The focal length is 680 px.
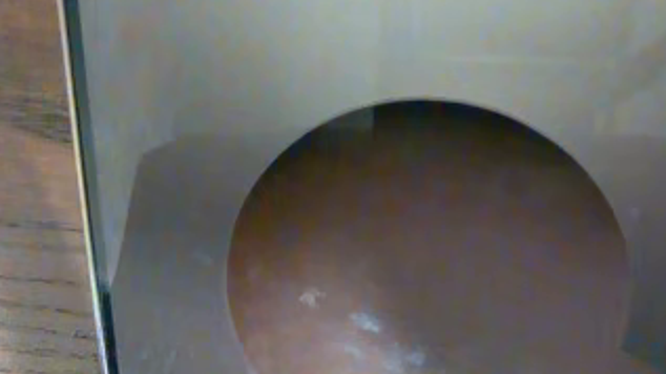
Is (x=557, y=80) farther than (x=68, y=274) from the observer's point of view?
No

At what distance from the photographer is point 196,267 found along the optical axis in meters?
0.085

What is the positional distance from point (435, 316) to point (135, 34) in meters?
0.046

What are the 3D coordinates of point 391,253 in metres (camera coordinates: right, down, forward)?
(0.007, 0.008, 0.081)

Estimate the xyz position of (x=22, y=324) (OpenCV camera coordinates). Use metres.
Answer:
(-0.040, 0.018, 0.096)

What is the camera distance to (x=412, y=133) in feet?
0.246

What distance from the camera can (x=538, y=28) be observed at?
6.9cm

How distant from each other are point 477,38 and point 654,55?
0.062 ft

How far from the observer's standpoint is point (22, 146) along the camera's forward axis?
88mm

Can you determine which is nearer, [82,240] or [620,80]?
[620,80]

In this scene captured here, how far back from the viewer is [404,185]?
7.8cm

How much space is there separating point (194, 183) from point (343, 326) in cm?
2.5

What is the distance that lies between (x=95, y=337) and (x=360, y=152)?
1.77 inches

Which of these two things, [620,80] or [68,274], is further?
[68,274]

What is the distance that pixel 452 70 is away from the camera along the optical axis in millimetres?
72

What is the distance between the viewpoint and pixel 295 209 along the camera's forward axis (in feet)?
0.264

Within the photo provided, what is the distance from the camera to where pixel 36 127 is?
0.087 m

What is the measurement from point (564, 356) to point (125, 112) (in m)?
0.059

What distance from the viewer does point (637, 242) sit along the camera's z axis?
76 mm

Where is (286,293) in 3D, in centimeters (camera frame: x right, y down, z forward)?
(-0.5, 1.3, 8.5)
